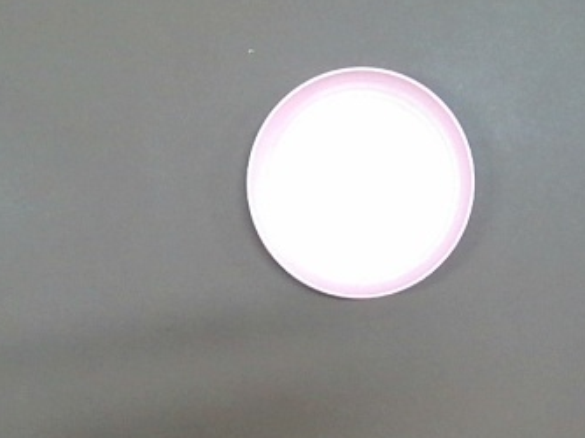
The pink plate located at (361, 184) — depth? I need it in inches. 24 inches.
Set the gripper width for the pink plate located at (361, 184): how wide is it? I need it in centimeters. 20 centimeters.
